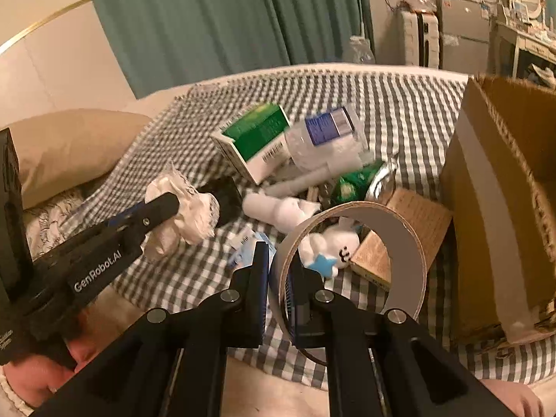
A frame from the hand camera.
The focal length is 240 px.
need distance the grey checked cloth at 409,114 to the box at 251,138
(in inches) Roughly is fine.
11 inches
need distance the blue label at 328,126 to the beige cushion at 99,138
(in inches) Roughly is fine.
20 inches
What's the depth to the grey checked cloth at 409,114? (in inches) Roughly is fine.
14 inches
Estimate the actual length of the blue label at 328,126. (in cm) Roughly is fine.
5 centimetres
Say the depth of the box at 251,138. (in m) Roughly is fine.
0.30 metres
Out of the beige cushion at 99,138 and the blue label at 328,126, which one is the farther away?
the beige cushion
